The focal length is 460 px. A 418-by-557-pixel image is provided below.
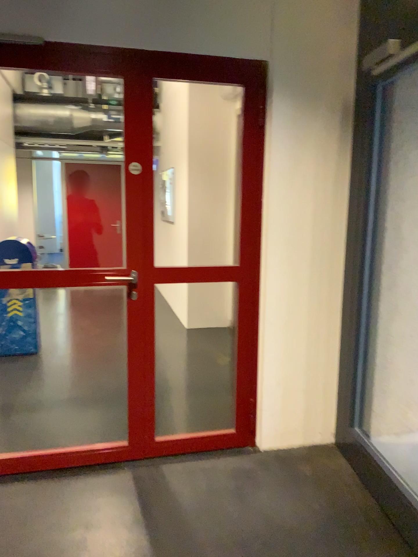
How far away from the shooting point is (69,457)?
2496 millimetres

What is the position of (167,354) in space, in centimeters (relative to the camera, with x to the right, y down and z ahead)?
(-36, 66, 396)

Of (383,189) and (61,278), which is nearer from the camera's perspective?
(61,278)

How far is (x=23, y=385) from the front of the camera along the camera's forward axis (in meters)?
3.65

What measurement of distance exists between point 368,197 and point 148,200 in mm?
1142

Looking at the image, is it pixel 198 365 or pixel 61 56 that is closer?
pixel 61 56

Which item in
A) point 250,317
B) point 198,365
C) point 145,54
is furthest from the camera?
point 198,365

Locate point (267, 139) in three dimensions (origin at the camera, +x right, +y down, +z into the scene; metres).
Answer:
(0.31, -0.74, 2.50)

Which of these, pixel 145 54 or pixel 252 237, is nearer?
pixel 145 54

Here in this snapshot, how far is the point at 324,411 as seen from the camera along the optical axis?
282cm

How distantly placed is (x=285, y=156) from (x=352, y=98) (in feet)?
1.53

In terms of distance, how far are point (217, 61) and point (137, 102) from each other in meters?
0.47

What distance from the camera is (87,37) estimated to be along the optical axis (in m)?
2.20

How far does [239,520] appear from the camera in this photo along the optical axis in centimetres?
212

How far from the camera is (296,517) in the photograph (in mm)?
2152

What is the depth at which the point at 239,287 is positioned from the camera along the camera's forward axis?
2.66m

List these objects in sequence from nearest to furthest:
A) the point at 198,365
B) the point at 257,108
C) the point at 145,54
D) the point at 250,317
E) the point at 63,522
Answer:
the point at 63,522 → the point at 145,54 → the point at 257,108 → the point at 250,317 → the point at 198,365

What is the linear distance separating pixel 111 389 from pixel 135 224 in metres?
1.65

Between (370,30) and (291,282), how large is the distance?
132 cm

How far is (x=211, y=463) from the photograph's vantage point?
2580 mm

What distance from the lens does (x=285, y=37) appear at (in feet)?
7.90

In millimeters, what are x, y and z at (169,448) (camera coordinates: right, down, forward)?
(-228, 976, 2639)

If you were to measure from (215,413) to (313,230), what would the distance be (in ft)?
5.13
